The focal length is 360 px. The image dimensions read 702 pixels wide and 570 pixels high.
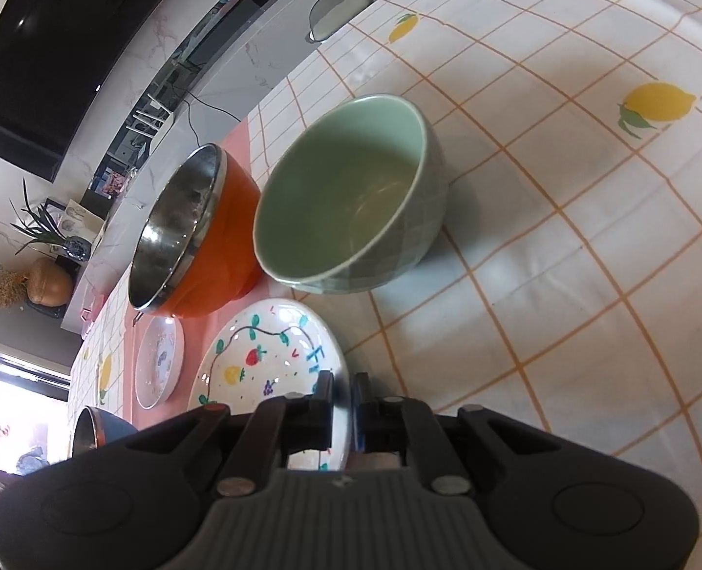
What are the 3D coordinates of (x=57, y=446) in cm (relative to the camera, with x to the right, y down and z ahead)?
(-240.1, 131.2, 205.4)

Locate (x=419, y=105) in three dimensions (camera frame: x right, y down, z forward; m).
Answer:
(0.044, -0.115, 0.212)

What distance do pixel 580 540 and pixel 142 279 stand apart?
0.292m

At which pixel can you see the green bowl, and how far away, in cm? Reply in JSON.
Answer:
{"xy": [350, 209], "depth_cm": 19.5}

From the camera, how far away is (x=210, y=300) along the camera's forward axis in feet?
0.709

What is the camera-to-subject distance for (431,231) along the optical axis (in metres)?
0.138

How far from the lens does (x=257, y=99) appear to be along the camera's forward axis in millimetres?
1273

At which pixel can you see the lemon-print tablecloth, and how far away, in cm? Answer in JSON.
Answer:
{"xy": [594, 258], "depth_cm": 11.9}

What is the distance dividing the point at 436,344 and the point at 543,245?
0.062m

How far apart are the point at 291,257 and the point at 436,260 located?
0.224ft

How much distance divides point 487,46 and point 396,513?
0.843 feet

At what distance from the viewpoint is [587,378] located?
10.7 centimetres

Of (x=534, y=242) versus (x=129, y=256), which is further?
(x=129, y=256)

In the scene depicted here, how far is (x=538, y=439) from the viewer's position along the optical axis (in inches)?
2.61

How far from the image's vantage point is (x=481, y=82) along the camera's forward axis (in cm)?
18.6

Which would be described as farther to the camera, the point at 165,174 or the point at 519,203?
the point at 165,174

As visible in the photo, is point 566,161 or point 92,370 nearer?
point 566,161

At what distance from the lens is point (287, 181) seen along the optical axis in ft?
0.609

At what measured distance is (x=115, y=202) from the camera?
1594 mm
